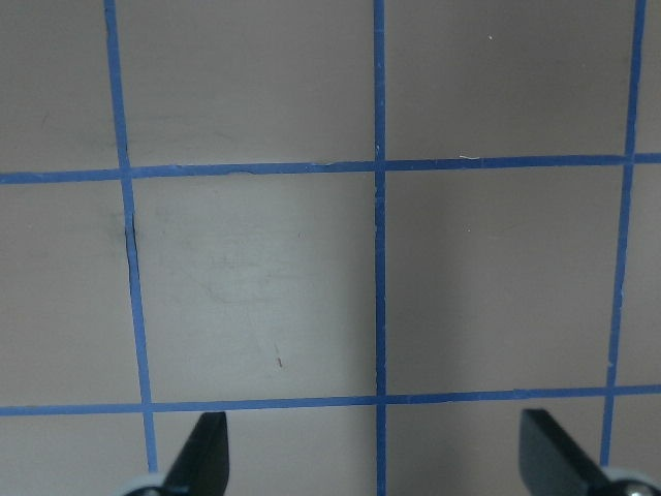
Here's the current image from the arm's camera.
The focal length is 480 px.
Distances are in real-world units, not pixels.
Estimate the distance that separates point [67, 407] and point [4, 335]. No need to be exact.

around 10 centimeters

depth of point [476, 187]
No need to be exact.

around 46 centimeters

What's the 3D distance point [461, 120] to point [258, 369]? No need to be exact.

around 31 centimeters

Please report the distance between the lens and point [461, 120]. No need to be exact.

around 45 centimeters

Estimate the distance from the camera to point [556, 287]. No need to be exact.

around 48 centimeters

